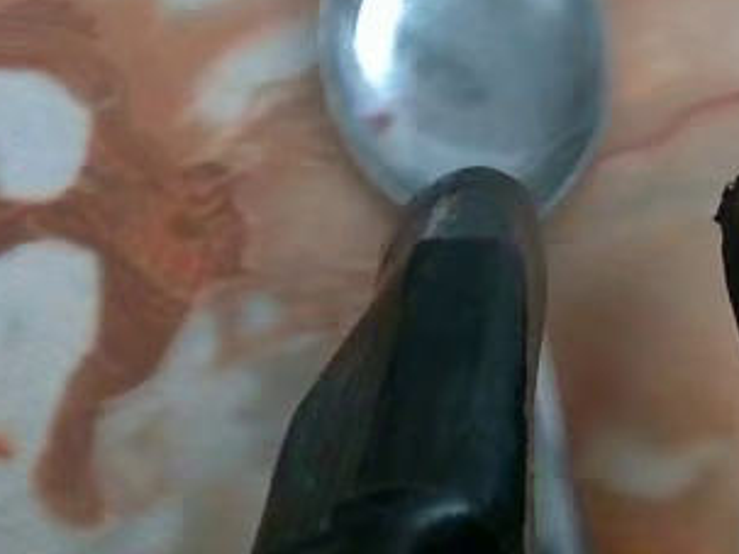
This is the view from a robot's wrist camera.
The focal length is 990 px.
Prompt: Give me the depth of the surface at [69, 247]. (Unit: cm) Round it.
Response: around 14 centimetres

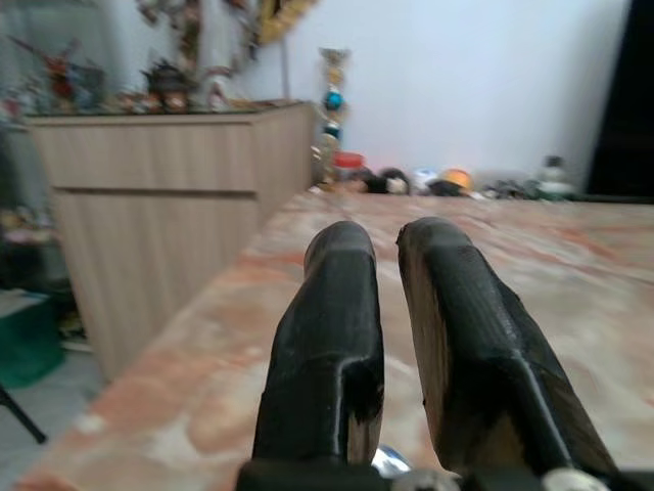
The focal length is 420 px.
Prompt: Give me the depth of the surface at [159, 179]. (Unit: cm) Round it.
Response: around 94 centimetres

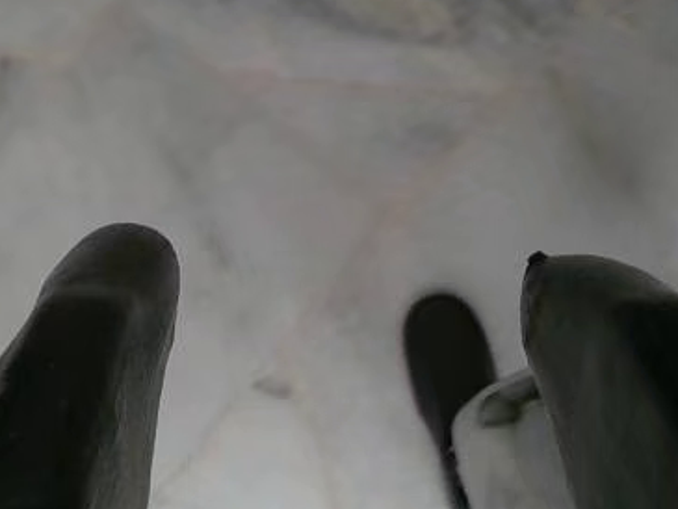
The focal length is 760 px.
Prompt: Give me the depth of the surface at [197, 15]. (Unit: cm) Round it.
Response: around 66 centimetres

